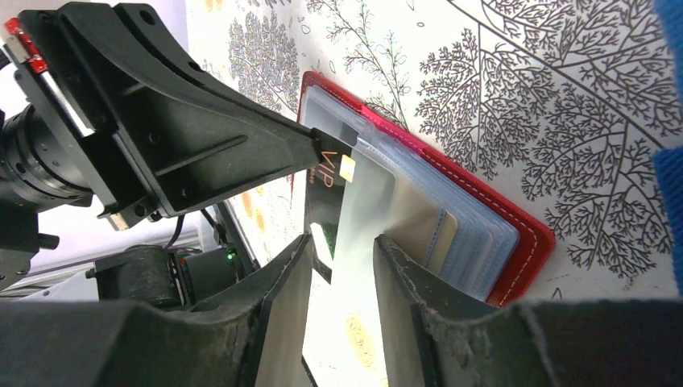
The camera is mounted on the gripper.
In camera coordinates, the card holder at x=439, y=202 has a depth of 4.8 inches.
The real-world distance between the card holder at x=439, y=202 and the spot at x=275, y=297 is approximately 2.7 inches.
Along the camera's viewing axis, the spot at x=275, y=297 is 3.1 inches out.
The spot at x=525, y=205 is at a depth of 4.2 inches.
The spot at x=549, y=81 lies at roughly 3.7 inches from the camera.
